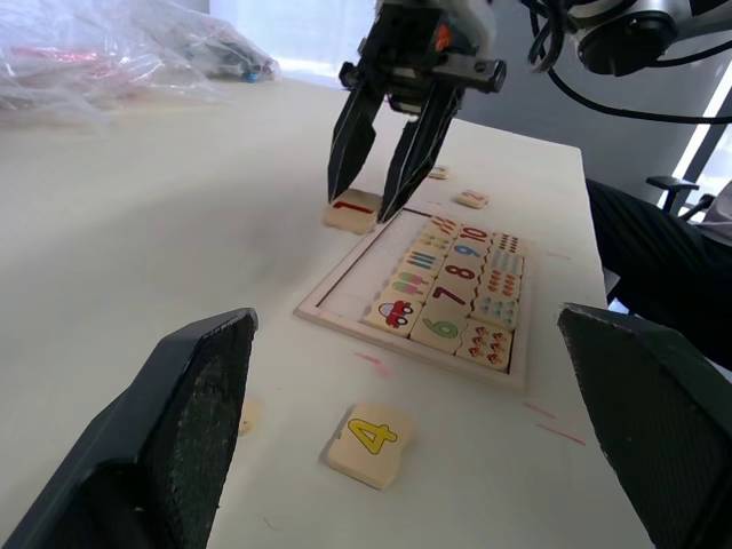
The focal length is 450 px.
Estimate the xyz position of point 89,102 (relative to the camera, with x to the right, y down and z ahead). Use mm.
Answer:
(-317, -197, 505)

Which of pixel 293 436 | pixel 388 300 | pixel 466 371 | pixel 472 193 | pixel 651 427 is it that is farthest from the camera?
pixel 472 193

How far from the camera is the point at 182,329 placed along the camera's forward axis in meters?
0.08

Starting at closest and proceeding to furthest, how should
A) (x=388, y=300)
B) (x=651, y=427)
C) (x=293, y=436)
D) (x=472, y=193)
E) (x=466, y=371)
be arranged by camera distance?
(x=651, y=427)
(x=293, y=436)
(x=466, y=371)
(x=388, y=300)
(x=472, y=193)

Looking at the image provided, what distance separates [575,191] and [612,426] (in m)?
0.55

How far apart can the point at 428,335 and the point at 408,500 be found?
0.328 ft

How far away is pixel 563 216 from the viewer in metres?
0.47

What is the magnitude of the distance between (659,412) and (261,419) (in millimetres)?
157

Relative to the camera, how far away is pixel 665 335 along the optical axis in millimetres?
75

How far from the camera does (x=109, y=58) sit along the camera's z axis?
51.7 centimetres

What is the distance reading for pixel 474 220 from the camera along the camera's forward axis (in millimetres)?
427

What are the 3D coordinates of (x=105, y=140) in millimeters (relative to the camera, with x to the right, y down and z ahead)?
(-259, -133, 440)

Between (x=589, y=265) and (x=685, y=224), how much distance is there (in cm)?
68.5

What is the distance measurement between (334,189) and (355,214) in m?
0.02

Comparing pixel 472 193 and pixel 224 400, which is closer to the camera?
pixel 224 400

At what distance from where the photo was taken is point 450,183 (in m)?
0.51

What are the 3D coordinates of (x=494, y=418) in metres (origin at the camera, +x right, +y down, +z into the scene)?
(0.061, 0.069, 0.215)

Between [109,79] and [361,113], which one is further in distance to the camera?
[109,79]

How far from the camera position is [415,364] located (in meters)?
0.24

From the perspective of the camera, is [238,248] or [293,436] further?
[238,248]

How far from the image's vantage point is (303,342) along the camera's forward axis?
23.8 cm

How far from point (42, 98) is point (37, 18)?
0.14 m

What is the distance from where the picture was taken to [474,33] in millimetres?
251
